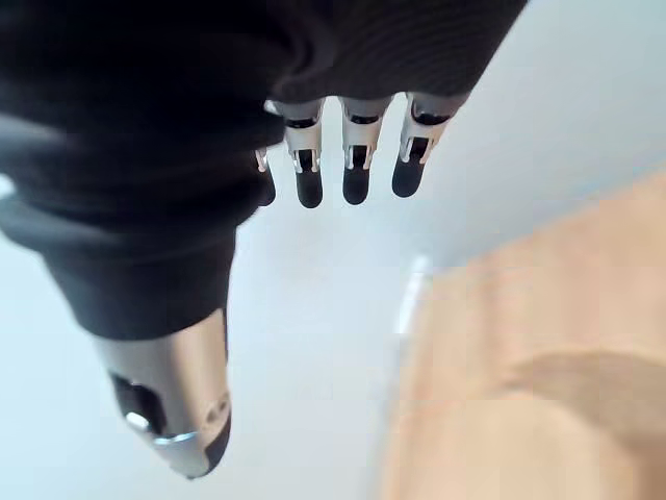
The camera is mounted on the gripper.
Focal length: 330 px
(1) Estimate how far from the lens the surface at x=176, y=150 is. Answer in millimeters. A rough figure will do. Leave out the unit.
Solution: 51
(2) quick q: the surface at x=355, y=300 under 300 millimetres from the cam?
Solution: No
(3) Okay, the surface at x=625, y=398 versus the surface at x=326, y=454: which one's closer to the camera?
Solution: surface at x=625, y=398
